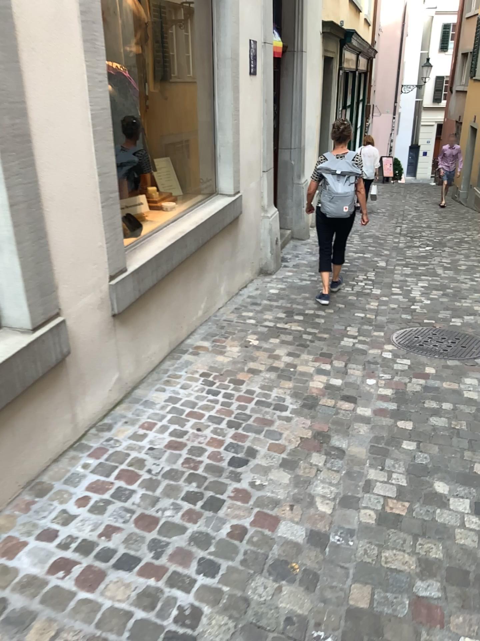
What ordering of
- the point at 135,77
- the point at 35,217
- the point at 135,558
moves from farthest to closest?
1. the point at 135,77
2. the point at 35,217
3. the point at 135,558

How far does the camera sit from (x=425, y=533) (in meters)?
2.11

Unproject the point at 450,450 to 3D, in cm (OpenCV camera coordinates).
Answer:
(105, 68, 265)

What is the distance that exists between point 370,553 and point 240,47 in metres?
4.02

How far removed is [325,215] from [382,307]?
977mm

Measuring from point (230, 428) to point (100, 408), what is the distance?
68 centimetres

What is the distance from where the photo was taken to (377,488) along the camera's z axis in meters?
2.38

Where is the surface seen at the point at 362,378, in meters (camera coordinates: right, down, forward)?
(0.80, 0.42, 3.46)

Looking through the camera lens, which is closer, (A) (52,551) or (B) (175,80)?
(A) (52,551)

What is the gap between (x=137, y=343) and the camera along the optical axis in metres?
3.08

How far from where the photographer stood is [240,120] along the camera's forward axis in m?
4.73

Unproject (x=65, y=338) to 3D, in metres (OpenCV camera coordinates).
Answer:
(-0.75, 0.11, 2.32)

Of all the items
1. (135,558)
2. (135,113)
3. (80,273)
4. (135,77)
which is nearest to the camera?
(135,558)

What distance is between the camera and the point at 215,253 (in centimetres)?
435

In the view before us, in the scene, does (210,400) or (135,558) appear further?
(210,400)

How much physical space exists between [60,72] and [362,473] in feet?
7.07

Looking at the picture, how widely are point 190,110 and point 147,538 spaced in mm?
3640

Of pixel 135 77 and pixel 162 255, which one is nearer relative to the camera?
pixel 162 255

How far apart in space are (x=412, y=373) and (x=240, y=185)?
7.63ft

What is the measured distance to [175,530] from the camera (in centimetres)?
205

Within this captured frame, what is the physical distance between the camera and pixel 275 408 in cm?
302

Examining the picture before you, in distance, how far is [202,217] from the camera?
3953 mm

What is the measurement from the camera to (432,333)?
168 inches
